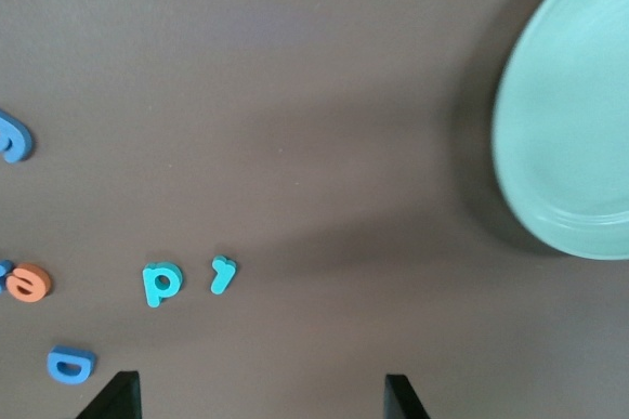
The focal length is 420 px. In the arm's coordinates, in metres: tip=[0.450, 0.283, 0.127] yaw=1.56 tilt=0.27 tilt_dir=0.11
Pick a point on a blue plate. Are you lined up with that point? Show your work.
Blue plate: at (566, 100)
Spot straight below the gripper: (269, 244)
Gap right in the picture ≈ 0.186 m
Gap up in the picture ≈ 0.095 m
Picture right, in the arm's axes = (cos(yaw), sin(yaw)) = (cos(1.56), sin(1.56)) = (0.011, 1.000)
Picture up, in the arm's axes = (-sin(yaw), cos(yaw)) = (-1.000, 0.011)
Move = gap right × picture right + gap up × picture up = 0.186 × (0.011, 1.000) + 0.095 × (-1.000, 0.011) = (-0.093, 0.187) m
Target = tip + move = (0.450, 0.283) + (-0.093, 0.187) = (0.357, 0.470) m
Distance to move = √((-0.093)² + 0.187²) = 0.209 m
Lined up (within 0.02 m)? 0.209 ≥ 0.02, so no
